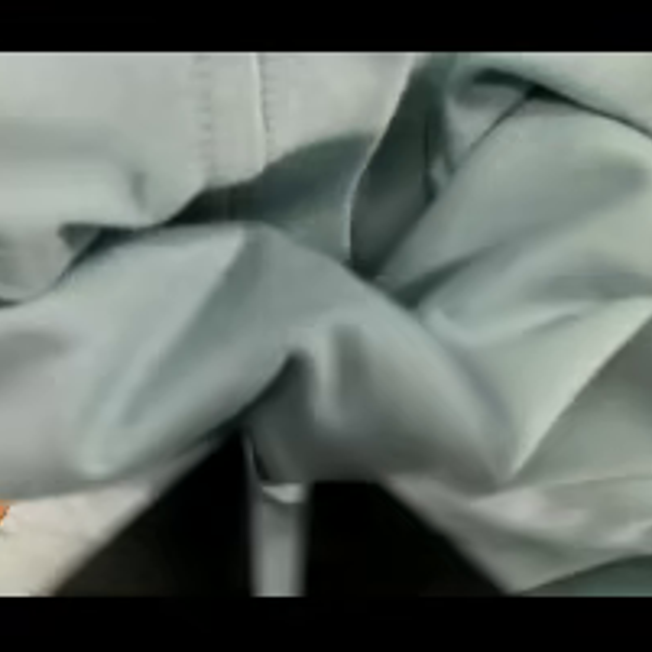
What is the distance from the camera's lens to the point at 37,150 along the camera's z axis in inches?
5.17

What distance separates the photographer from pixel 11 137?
129mm

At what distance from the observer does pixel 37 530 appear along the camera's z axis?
7.05 inches

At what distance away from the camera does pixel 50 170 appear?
0.133 metres

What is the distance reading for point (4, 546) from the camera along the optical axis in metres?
0.176

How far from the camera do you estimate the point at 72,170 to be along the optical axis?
0.134 m

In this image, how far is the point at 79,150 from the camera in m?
0.134

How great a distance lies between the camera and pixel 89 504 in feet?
0.600

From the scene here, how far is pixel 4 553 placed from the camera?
0.581ft
